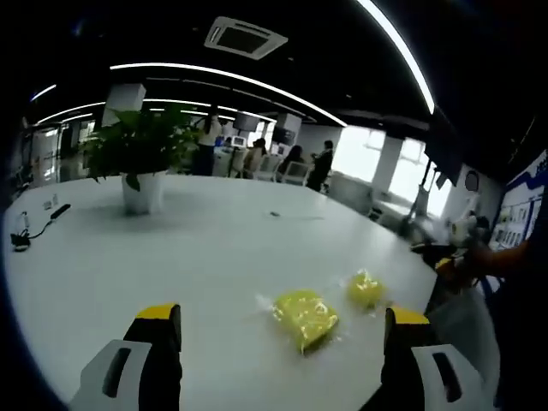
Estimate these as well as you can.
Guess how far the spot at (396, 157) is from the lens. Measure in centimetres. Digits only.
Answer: 413.2
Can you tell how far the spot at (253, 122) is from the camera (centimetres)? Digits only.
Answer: 314.4
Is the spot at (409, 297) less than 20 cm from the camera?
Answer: No.
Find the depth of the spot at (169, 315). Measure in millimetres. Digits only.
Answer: 81
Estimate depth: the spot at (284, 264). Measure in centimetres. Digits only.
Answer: 41.3
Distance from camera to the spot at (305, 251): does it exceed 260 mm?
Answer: Yes.
